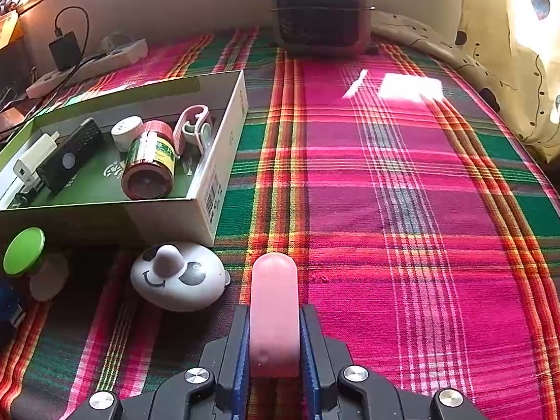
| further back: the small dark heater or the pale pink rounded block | The small dark heater. |
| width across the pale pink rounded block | 17 millimeters. |
